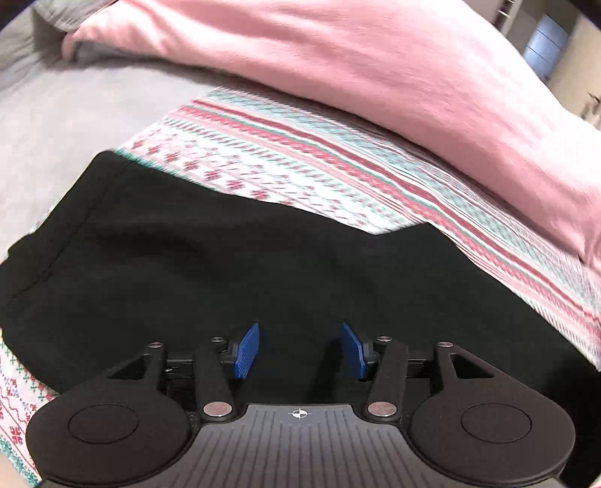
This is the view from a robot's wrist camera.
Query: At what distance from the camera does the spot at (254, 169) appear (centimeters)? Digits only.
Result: 27.3
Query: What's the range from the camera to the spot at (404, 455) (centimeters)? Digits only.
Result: 4.5
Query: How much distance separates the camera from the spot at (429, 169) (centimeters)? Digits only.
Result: 34.3
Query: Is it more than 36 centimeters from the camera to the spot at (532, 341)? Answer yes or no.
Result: No.
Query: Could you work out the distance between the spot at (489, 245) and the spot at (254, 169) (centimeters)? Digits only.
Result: 29.3
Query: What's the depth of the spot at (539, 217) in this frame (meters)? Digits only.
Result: 0.326
